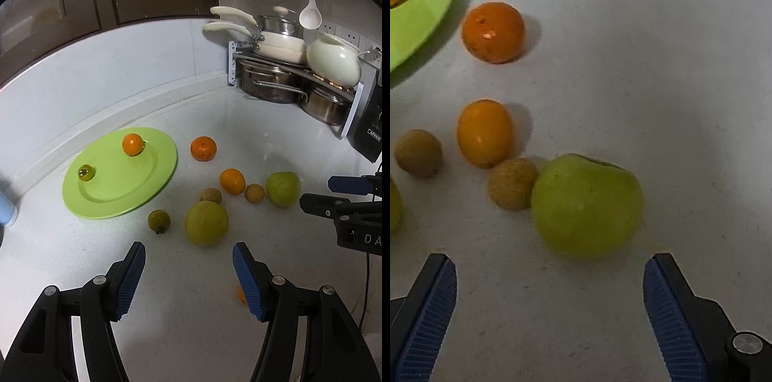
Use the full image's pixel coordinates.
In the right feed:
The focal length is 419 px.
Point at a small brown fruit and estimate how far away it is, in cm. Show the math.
Pixel: (514, 183)
Endpoints: (503, 209), (518, 158)
Apparent size = √((518 − 503)² + (209 − 158)²) = 53 px
True size ≈ 2.7 cm
Distance = focal length × true size ÷ apparent size = 419 × 2.7 ÷ 53 = 21.3 cm
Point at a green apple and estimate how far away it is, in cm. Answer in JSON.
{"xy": [587, 206], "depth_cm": 17.2}
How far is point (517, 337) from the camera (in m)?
0.183
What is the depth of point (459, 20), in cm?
31.4
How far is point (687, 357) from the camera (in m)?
0.078
